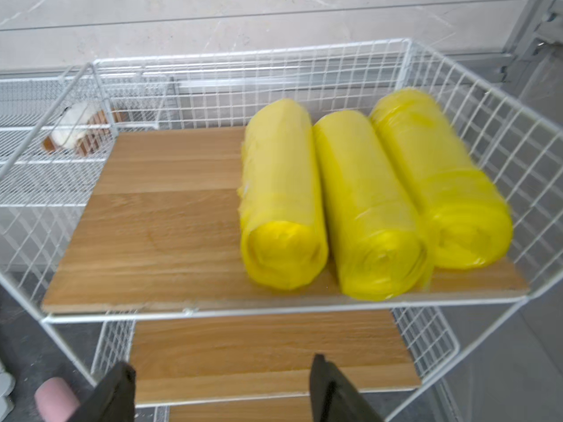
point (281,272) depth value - 171 mm.
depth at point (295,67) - 380 mm.
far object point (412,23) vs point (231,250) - Point (412,23).
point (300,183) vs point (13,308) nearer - Point (300,183).
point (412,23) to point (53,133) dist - 454 mm.
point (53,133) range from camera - 306 mm.
